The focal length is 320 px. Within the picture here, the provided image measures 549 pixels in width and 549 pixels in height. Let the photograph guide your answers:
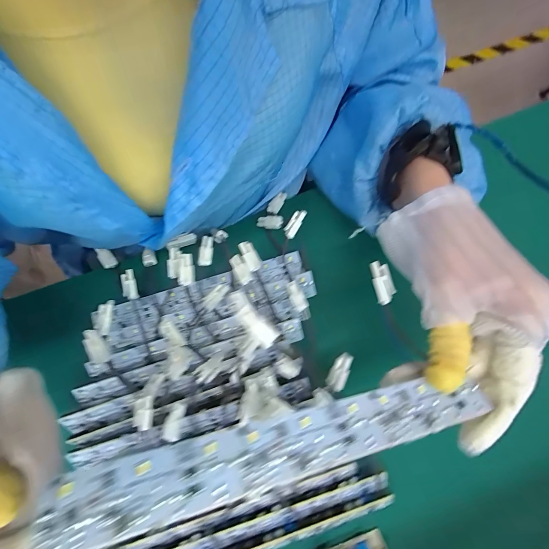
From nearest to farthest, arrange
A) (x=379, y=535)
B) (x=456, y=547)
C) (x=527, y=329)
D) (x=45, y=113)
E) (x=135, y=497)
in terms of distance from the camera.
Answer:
(x=135, y=497) → (x=45, y=113) → (x=527, y=329) → (x=379, y=535) → (x=456, y=547)

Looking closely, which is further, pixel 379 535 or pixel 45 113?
pixel 379 535

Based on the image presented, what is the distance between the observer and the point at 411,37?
0.256m

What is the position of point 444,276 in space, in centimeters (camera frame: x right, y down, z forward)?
(9.3, 0.1, 17.3)

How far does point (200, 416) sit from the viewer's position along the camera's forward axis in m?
0.253

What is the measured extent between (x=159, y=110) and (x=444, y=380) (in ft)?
0.661

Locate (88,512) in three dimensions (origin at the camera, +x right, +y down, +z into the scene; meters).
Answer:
(-0.060, 0.076, 0.101)

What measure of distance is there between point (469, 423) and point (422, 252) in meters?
0.093

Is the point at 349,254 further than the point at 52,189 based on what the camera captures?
Yes

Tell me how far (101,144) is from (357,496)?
302 millimetres

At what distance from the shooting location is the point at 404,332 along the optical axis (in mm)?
256

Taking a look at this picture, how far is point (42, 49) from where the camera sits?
0.141m

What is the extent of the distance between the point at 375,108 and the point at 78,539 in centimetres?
27.7

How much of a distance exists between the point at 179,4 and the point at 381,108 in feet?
0.477

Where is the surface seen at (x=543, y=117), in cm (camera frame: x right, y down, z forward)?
(50.5, -29.5, 59.2)

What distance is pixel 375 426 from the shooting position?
14.0 centimetres

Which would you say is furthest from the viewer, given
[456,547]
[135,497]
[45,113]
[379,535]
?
[456,547]

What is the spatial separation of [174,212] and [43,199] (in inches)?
2.80

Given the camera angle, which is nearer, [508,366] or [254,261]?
[508,366]

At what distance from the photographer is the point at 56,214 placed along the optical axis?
18.5 cm

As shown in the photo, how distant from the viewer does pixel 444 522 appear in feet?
1.298

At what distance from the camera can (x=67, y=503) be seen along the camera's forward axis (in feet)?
0.334

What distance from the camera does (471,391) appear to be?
0.535ft
